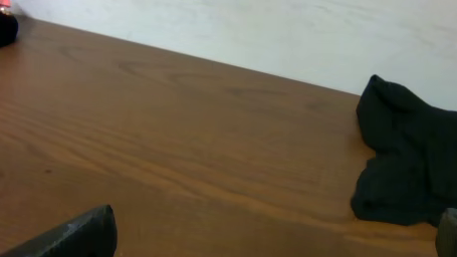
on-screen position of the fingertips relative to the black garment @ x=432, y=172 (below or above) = below
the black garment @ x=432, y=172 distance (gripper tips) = 34.7 cm
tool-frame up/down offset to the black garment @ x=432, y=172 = down 15.2 cm
